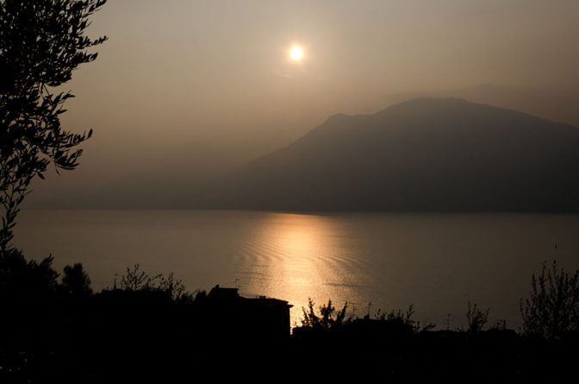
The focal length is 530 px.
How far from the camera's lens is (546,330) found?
1628 centimetres

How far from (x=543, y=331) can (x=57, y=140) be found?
48.5 feet

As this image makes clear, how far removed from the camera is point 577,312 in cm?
1547

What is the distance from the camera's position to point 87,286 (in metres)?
34.8

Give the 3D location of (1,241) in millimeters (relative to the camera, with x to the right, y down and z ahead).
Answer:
(-4545, 775, 8398)

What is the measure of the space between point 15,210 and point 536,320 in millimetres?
15384

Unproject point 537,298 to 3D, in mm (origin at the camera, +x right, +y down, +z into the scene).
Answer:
(7799, 3337, 16766)

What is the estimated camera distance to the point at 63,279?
35.3 m

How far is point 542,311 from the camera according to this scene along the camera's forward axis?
16.6 m

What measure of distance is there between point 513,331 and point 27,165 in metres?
15.6

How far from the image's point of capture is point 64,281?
35.1 metres

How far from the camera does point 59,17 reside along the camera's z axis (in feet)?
31.0

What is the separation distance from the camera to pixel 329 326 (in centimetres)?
991

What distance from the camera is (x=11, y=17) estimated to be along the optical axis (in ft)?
29.1

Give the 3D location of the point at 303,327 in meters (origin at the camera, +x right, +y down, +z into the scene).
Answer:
(0.30, 2.81, 11.07)

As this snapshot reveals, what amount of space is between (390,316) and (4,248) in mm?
10486
